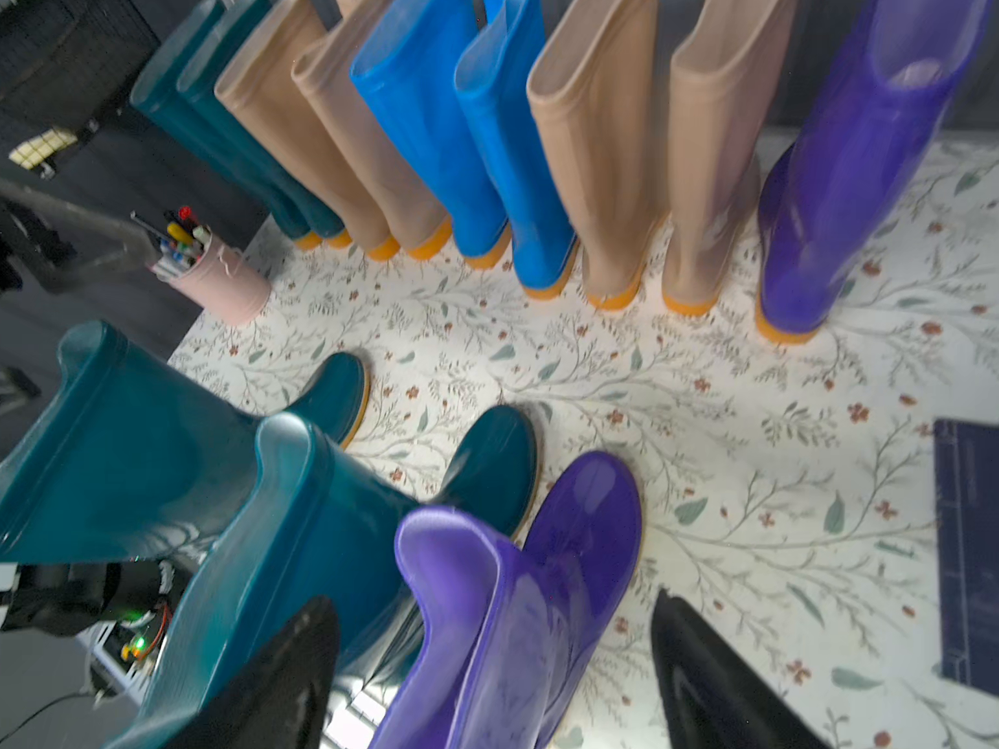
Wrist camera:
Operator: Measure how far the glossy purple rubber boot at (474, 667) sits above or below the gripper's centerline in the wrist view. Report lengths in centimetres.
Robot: down by 6.8
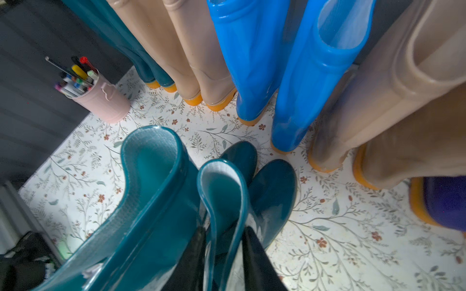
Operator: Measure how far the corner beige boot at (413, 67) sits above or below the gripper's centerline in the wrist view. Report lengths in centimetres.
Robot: up by 8.1
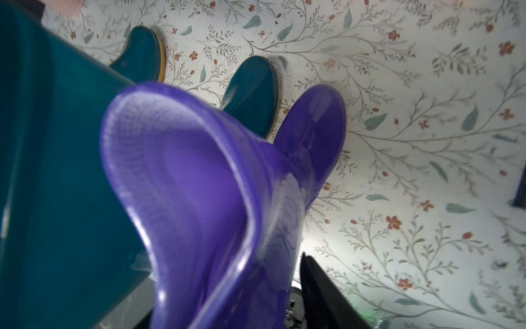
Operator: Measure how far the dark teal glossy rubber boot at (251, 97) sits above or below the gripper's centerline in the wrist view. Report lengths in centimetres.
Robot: up by 4.6
